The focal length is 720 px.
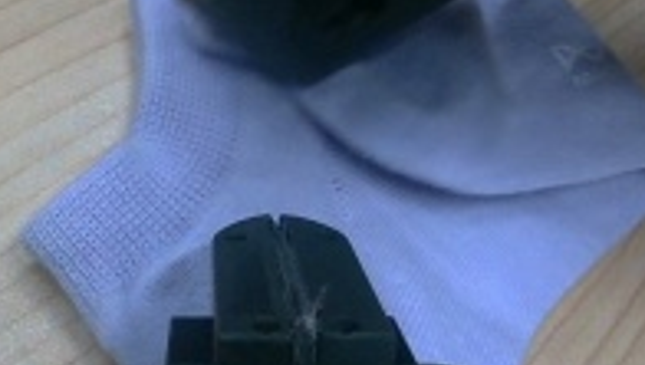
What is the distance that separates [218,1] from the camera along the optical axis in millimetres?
107

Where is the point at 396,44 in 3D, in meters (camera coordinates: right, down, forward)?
(0.013, -0.025, 0.141)

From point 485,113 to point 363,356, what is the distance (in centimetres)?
7.8

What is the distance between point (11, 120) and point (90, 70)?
0.02m

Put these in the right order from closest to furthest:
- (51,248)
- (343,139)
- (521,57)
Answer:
(51,248), (343,139), (521,57)

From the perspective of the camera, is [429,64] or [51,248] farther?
[429,64]

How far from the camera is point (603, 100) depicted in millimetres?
149

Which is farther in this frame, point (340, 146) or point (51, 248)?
point (340, 146)

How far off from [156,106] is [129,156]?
0.01 metres

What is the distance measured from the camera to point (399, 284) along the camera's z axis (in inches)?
4.45

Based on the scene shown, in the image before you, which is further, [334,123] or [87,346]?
[334,123]

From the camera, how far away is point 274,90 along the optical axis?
12.8cm

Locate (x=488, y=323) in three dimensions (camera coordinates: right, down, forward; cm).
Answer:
(2.6, 2.3, 11.9)

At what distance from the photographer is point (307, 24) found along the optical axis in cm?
10.7

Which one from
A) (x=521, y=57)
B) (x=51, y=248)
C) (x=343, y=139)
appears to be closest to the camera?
(x=51, y=248)

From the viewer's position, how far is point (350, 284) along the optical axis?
82mm

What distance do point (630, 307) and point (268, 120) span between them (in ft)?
0.23

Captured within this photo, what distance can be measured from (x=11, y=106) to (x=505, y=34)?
9.6 cm

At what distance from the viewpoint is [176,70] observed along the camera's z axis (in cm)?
12.3

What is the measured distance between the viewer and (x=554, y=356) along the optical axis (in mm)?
122

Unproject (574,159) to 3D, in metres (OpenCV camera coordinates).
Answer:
(0.044, -0.004, 0.138)

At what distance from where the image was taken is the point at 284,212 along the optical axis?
0.11m
